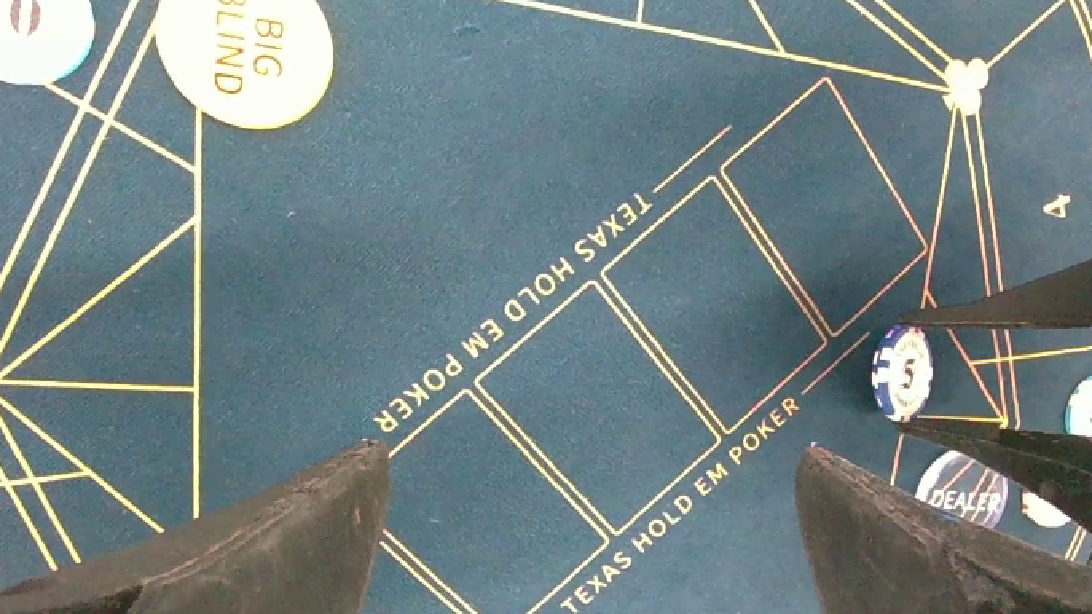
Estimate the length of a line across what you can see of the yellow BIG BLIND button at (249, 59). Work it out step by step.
Actual size ≈ 5.1 cm
Edge pixels: (161, 59), (333, 59)
Size in the image = 333 − 161 = 172 px
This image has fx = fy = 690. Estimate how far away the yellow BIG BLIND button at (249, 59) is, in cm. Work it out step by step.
Depth = focal length × actual size / size in the image = 690 × 5.1 / 172 = 20.5 cm
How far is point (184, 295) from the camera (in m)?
0.227
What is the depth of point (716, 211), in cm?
27.3
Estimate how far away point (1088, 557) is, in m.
0.366
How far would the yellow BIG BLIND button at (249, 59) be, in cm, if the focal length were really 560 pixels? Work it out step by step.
Depth = focal length × actual size / size in the image = 560 × 5.1 / 172 = 16.6 cm
